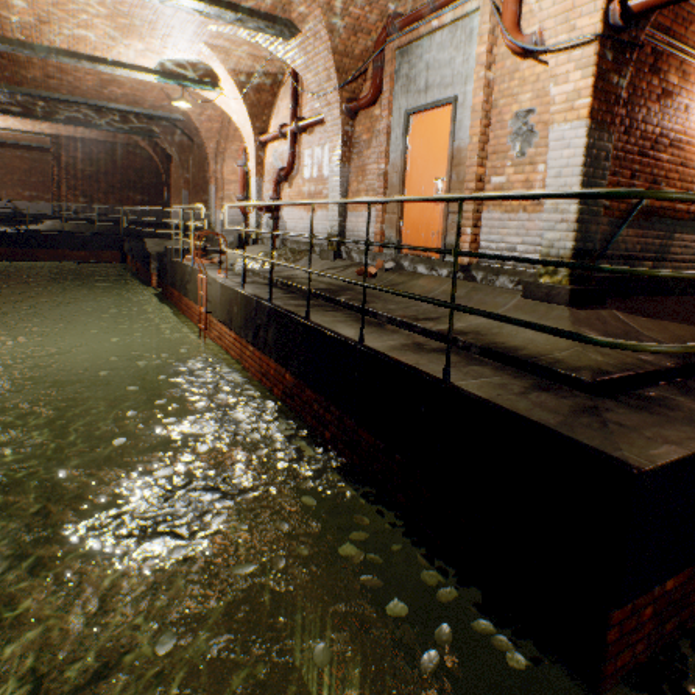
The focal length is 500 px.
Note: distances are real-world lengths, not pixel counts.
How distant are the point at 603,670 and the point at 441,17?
7.18 m

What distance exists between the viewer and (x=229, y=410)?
8.84 m

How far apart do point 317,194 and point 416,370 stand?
764cm

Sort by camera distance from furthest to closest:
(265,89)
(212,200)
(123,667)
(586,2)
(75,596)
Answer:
(212,200) → (265,89) → (75,596) → (123,667) → (586,2)

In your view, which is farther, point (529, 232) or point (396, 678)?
point (529, 232)

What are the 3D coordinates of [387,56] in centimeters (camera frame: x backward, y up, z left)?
(-752, 466, -65)

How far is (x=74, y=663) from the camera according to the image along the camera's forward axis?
302 inches

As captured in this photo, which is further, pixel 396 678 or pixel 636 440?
pixel 396 678

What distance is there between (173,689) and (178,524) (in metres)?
3.38

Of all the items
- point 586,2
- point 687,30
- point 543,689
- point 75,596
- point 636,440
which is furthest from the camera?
point 75,596

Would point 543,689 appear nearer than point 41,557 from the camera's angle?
Yes

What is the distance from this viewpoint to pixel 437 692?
12.9ft

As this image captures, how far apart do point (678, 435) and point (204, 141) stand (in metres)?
17.4

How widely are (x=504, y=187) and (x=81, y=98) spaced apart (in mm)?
14875

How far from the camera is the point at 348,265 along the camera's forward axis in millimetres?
8827

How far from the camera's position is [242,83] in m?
11.8

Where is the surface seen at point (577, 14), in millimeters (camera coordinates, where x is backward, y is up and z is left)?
(-4317, 3213, -2217)

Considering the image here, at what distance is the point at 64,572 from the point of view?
9615mm

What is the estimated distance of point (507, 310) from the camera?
5.23 m

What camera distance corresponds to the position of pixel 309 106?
10.6 m

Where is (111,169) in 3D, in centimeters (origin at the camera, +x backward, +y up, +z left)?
(-2478, 884, 1131)

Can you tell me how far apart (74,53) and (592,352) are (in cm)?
1238

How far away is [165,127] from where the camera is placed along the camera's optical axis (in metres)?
19.8
